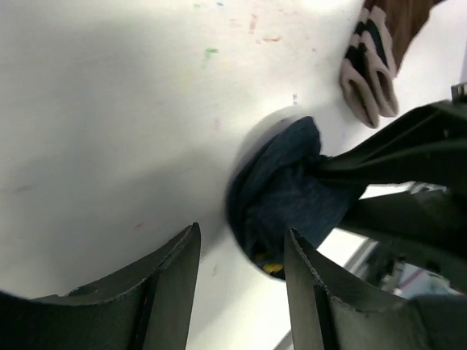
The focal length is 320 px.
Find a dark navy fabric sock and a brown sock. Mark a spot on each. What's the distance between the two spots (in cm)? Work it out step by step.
Dark navy fabric sock: at (273, 197), depth ≈ 16.0 cm
Brown sock: at (357, 94), depth ≈ 23.3 cm
Gap across the image ≈ 10.1 cm
Depth gap = 23.3 - 16.0 = 7.3 cm
Straight-line distance = √(gap across the image² + depth gap²) = √(10.1² + 7.3²) = 12.5 cm
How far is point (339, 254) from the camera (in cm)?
29.8
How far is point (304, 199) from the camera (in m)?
0.165
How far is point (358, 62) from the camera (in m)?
0.219
